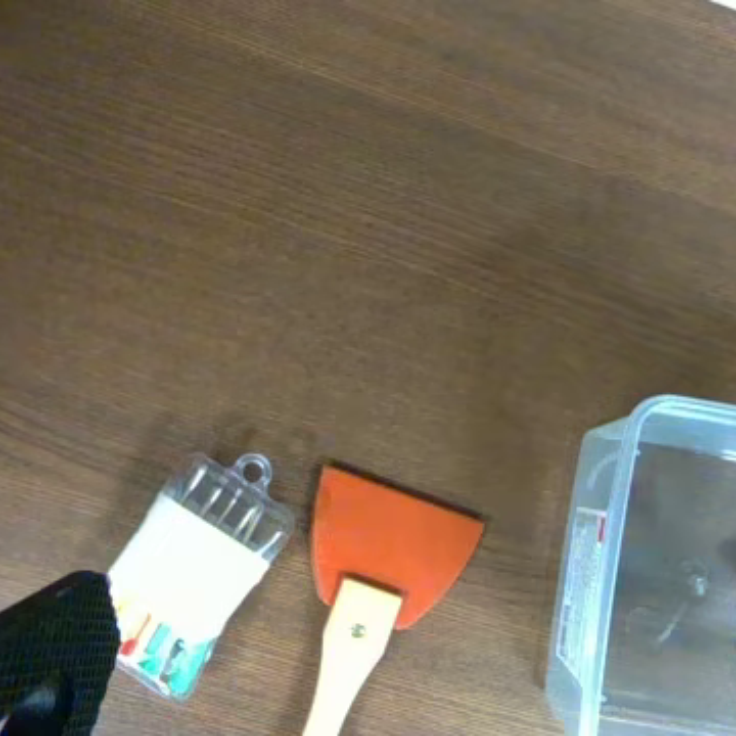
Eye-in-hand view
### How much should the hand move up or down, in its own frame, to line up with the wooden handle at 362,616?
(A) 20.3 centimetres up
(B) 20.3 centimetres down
B

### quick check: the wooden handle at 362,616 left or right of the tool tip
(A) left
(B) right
A

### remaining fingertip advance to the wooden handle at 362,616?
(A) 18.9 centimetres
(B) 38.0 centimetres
A

